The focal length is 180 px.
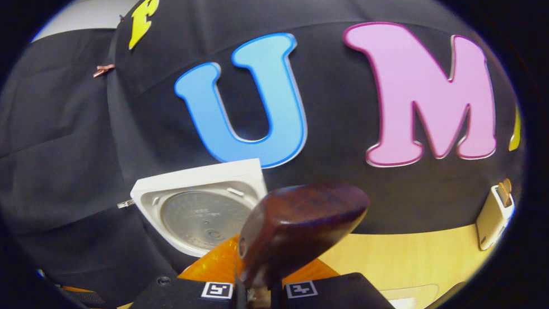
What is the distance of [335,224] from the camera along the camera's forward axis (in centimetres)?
5.3

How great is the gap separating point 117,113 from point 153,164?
0.296 meters

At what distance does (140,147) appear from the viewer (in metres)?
0.544

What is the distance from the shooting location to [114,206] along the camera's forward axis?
0.483 metres

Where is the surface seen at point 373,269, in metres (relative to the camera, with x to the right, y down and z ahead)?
(0.295, 0.358, 0.350)

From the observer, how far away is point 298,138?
344 mm

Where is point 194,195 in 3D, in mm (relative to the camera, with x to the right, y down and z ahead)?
(-115, 68, 238)

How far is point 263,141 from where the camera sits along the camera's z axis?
0.371m

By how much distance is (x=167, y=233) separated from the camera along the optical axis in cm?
26.6

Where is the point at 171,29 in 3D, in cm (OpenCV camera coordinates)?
(-24.3, -36.4, 29.1)

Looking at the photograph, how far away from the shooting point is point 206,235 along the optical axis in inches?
11.19

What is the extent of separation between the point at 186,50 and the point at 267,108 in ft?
0.837

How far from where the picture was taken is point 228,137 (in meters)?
0.397

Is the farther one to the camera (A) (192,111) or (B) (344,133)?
(A) (192,111)

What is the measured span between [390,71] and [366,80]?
0.163ft

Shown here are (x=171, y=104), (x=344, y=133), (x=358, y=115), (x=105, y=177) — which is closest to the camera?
(x=358, y=115)

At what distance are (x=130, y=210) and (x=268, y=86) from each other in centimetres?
73.8

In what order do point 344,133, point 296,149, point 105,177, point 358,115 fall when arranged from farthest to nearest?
point 105,177
point 296,149
point 344,133
point 358,115

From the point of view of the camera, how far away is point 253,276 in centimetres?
6.6

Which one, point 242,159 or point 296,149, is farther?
point 242,159

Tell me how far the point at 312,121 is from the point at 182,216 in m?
0.295

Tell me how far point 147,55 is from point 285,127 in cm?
47.4

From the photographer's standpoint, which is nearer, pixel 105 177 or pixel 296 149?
pixel 296 149
